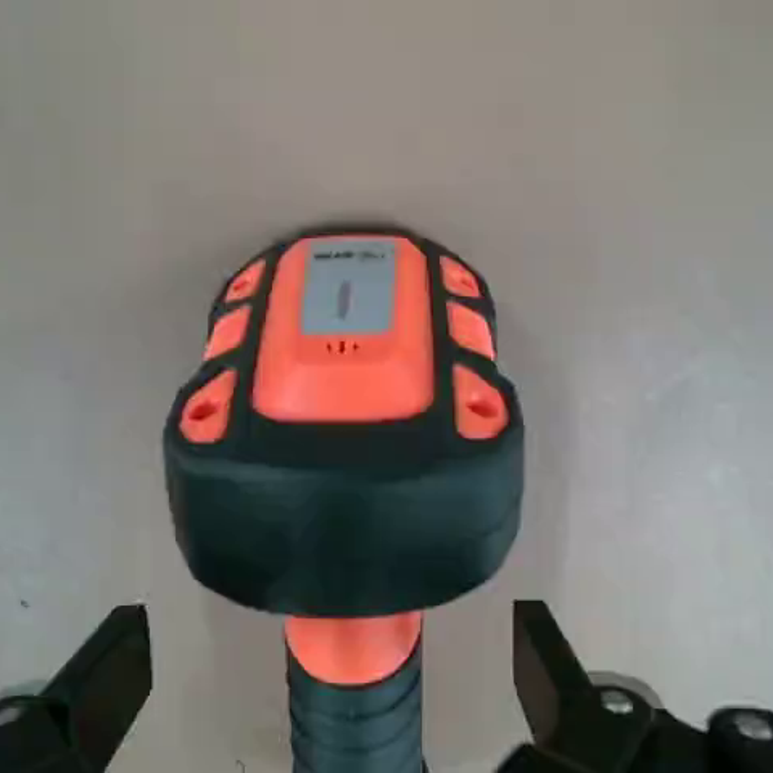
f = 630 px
The gap between the jaw tips and the black-and-orange barcode scanner at x=342, y=422 is about seven centimetres.
